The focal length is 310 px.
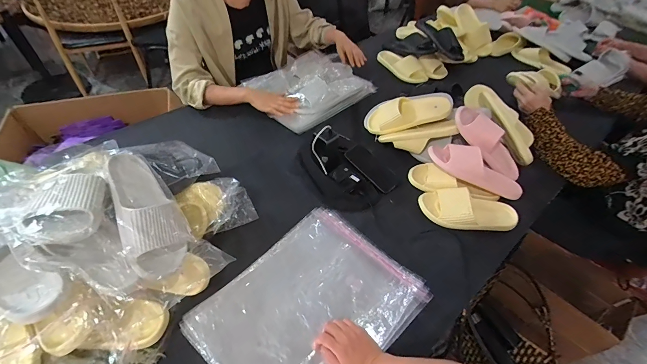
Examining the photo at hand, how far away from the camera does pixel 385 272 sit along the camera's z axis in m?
0.676

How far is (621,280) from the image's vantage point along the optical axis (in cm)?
124.6

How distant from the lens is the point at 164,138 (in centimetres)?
96.0

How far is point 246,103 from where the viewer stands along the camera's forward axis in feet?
3.439

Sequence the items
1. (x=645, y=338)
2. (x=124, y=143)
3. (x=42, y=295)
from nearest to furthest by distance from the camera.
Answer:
(x=42, y=295), (x=124, y=143), (x=645, y=338)

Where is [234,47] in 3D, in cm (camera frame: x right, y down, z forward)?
(-33.3, -50.0, 115.0)

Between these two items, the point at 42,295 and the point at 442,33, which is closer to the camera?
the point at 42,295

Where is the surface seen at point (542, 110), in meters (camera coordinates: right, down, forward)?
(0.717, -0.236, 1.011)

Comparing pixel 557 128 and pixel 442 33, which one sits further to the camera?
pixel 442 33

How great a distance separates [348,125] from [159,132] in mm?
605

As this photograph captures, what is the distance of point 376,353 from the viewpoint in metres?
0.549

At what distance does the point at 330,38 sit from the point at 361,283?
100.7 cm

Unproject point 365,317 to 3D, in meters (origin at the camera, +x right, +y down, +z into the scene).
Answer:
(0.084, 0.273, 0.620)

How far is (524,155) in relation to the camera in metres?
0.940

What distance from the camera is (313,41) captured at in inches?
51.71

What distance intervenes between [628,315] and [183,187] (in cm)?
174.4

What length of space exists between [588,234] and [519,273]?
31.4 centimetres

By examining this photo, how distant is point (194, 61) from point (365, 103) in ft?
2.040

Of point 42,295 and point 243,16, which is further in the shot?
point 243,16

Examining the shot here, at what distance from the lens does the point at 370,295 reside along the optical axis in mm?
646

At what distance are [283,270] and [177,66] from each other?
79.2 cm

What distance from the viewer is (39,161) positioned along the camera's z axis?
5.630ft

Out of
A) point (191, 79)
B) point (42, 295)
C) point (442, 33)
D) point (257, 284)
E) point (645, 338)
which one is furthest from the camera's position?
point (645, 338)
